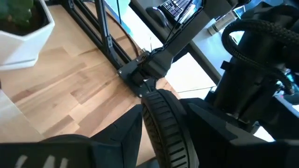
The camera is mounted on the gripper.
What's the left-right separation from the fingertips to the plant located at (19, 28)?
For the plant located at (19, 28): 9.9 inches to the left.
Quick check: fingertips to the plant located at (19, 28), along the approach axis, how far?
7.7 inches more.
